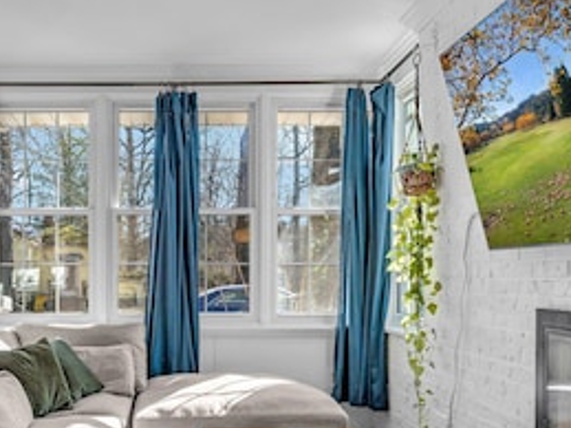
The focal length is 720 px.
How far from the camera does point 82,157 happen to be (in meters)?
4.92

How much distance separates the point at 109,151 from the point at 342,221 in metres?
1.66

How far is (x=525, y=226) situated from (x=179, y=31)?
7.82 feet

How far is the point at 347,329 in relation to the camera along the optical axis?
15.7 ft

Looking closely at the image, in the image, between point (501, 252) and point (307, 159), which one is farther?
point (307, 159)

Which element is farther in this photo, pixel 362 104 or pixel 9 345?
pixel 362 104

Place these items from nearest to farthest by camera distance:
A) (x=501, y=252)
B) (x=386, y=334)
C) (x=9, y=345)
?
(x=501, y=252), (x=9, y=345), (x=386, y=334)

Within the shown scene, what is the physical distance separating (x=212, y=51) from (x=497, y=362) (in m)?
2.66

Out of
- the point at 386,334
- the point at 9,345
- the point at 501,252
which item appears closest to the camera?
the point at 501,252

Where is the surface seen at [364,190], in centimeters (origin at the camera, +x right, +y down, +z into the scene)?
(49, -13, 487)

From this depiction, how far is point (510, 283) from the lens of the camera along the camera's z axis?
10.1ft

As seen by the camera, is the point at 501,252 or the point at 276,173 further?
the point at 276,173

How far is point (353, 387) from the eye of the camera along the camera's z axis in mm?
4689

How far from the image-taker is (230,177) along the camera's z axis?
5053 millimetres

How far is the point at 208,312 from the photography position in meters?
4.89

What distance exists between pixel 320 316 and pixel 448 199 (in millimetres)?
1531

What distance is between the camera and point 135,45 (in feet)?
14.8

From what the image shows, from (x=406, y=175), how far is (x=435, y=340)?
0.89 metres

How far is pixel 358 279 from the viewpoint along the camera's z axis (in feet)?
15.6

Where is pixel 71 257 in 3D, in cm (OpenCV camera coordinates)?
(-149, 30, 484)

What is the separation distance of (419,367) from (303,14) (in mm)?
2011

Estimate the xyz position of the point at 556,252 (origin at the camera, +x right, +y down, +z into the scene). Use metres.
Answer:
(0.95, 0.15, 2.75)

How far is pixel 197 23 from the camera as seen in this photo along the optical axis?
420 centimetres
